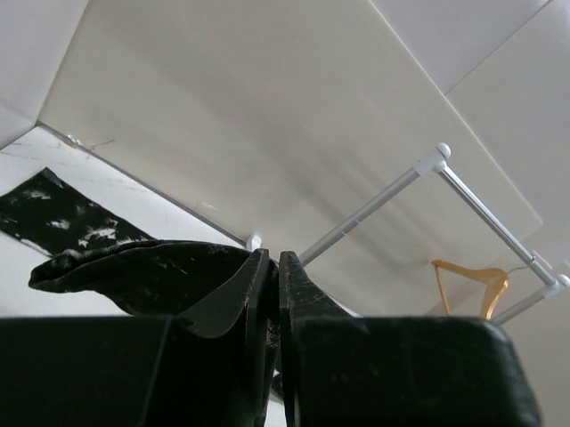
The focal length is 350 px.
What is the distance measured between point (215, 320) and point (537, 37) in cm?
95.3

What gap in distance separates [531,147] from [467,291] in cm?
45.8

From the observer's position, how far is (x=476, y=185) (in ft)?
2.878

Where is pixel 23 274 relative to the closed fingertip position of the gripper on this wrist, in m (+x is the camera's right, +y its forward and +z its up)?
(-0.351, 0.317, -0.059)

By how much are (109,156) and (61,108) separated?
117mm

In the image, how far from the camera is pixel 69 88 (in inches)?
24.99

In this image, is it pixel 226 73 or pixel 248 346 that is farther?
pixel 226 73

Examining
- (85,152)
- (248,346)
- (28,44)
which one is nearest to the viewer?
(248,346)

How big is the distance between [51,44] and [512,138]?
985 millimetres

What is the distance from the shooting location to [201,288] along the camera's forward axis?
0.579 ft

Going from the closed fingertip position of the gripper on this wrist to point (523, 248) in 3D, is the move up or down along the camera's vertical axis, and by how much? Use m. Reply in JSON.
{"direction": "down", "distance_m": 0.045}

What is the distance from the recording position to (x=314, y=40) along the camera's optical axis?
639mm

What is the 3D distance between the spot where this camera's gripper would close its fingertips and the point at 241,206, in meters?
0.688

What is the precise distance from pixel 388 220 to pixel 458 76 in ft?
1.205

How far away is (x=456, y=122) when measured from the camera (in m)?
0.770

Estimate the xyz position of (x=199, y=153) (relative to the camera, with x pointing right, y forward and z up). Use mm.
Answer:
(-186, 739, 138)

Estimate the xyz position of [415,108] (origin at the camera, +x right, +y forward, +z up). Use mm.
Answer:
(272, 738, 235)

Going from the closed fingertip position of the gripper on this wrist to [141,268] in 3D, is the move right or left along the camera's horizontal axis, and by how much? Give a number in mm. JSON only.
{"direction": "left", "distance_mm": 68}

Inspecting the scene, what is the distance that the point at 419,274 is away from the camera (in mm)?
1031

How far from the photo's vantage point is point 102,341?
0.108 ft

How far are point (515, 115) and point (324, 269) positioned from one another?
2.003 feet

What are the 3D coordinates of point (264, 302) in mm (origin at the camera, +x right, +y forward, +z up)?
(-8, 113, -27)

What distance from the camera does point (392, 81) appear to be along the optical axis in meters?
0.699

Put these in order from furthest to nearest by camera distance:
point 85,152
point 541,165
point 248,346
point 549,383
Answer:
point 541,165 → point 549,383 → point 85,152 → point 248,346

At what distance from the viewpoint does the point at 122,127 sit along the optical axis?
2.253 ft

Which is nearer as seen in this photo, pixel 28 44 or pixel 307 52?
pixel 28 44

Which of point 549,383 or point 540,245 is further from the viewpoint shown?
point 540,245
